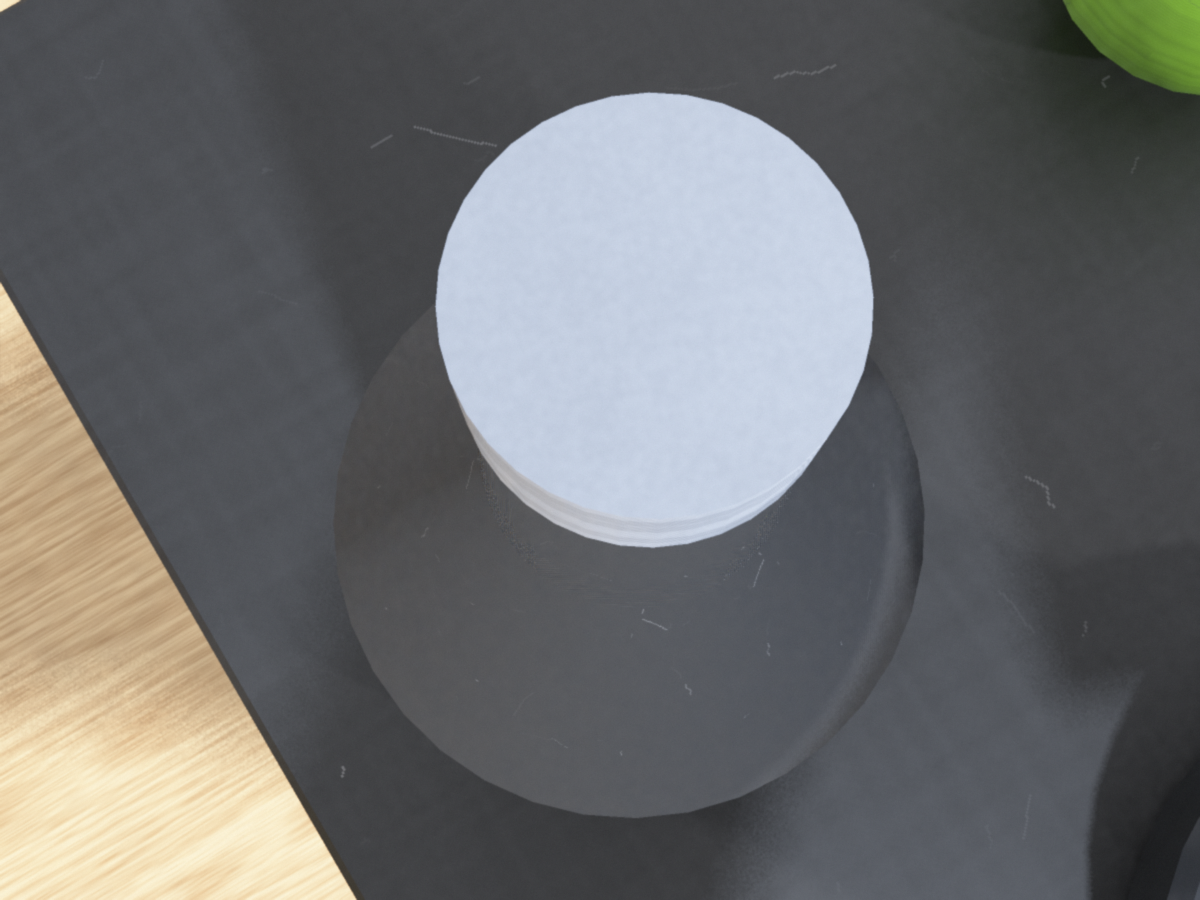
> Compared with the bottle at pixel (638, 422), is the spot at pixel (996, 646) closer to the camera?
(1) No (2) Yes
1
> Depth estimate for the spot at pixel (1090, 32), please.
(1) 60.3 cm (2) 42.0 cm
2
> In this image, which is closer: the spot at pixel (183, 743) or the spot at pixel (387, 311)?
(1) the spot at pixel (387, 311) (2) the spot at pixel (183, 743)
1
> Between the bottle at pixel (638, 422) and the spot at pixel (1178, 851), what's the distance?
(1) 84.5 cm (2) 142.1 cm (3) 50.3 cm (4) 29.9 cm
4
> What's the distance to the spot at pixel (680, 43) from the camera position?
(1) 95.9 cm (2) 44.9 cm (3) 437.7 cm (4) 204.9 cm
2
